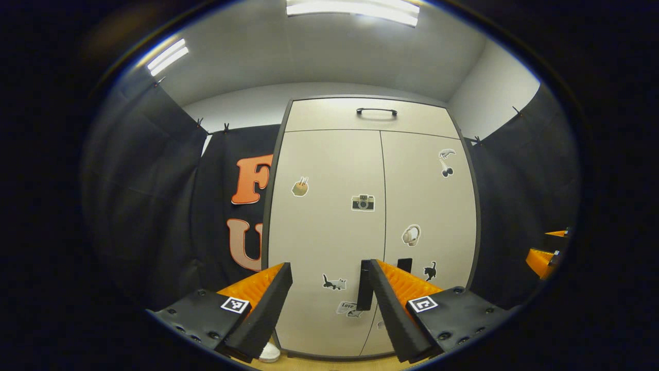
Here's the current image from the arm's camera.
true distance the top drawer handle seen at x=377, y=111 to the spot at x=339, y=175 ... 10.5 inches
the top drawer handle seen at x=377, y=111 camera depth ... 16.9 inches
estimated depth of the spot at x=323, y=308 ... 11.1 inches
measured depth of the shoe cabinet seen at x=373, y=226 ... 12.9 inches
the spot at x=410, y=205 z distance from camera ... 12.8 inches
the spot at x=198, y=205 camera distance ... 28.4 inches
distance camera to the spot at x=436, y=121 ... 15.7 inches
